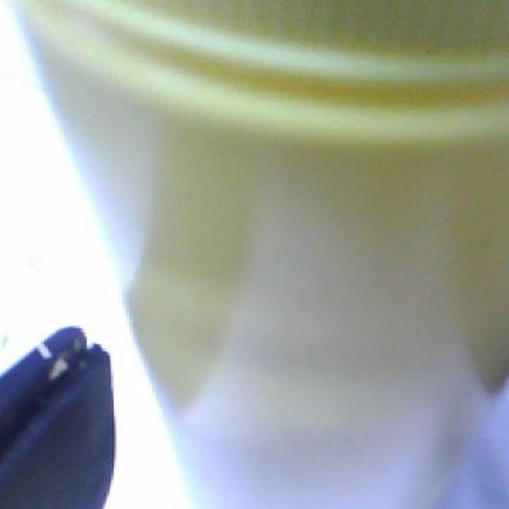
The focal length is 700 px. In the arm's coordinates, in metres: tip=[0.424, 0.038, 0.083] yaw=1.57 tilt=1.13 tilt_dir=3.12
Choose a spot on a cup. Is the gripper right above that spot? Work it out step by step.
Cup: pixel (361, 90)
Where the gripper would land: (320, 371)
Offset right in the image ≈ 0.005 m
Offset up in the image ≈ 0.019 m
Image right, in the arm's axes = (cos(yaw), sin(yaw)) = (cos(1.57), sin(1.57)) = (0.001, 1.000)
Image up, in the arm's axes = (-sin(yaw), cos(yaw)) = (-1.000, 0.001)
Move = offset right · image right + offset up · image up = 0.005 · (0.001, 1.000) + 0.019 · (-1.000, 0.001) = (-0.019, 0.005) m
New position = tip + move = (0.424, 0.038) + (-0.019, 0.005) = (0.405, 0.043) m
Distance to move = √((-0.019)² + 0.005²) = 0.01965 m
Lined up (within 0.02 m)? 0.01965 < 0.02, so yes
